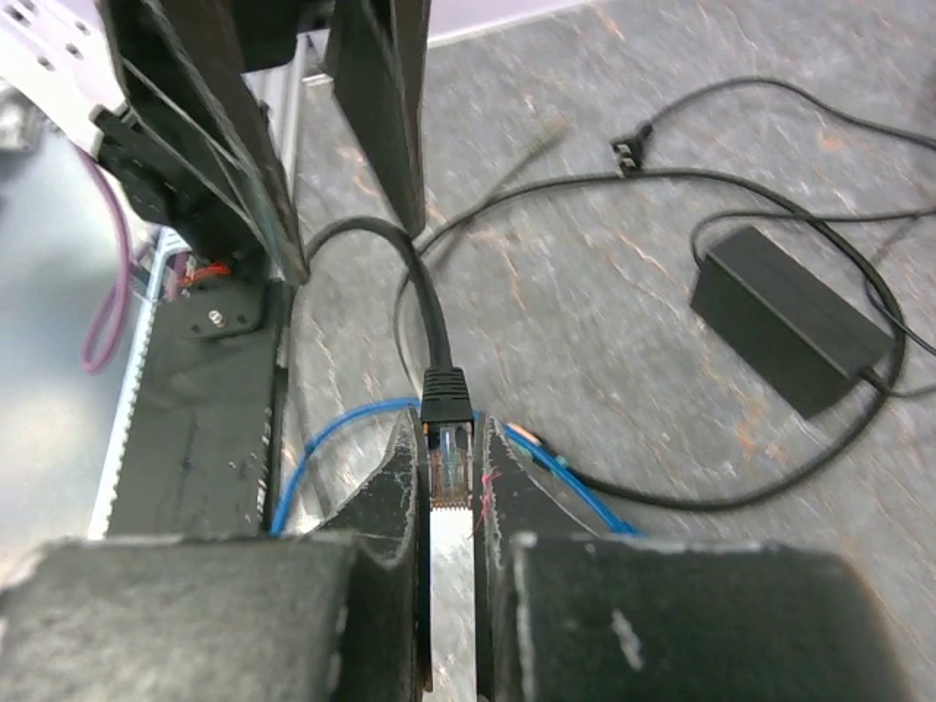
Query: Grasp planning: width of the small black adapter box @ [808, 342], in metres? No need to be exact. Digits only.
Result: 0.06
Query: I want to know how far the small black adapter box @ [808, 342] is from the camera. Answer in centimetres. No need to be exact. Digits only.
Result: 30
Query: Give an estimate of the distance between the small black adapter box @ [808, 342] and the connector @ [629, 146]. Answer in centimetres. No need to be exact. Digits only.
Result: 22
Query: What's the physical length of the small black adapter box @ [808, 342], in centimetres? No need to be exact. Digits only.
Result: 11
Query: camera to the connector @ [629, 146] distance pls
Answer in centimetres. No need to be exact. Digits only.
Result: 45
